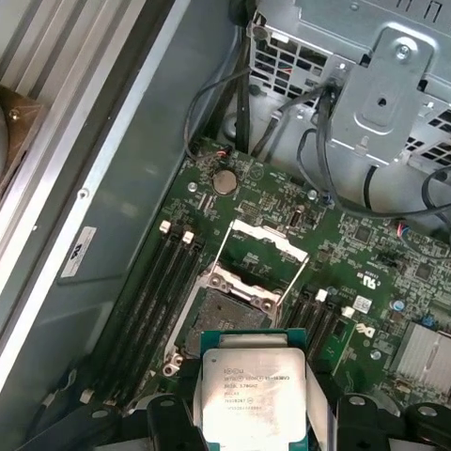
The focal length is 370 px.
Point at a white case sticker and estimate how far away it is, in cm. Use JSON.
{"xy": [71, 272], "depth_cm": 20.6}
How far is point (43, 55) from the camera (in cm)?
35.1
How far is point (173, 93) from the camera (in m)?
0.234
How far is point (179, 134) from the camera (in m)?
0.282
